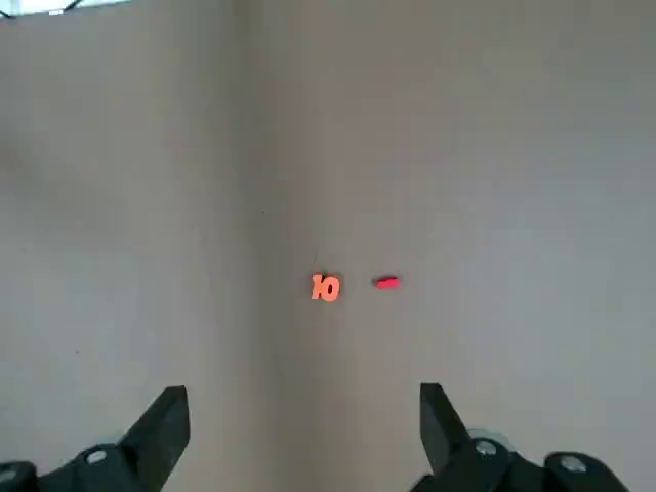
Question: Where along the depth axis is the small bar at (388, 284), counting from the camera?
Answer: about 22.7 inches

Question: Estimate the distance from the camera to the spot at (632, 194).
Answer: about 22.3 inches

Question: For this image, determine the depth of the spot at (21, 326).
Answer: about 23.1 inches

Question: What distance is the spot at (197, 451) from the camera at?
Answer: about 24.3 inches

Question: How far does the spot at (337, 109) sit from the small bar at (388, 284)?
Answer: about 10.2 inches

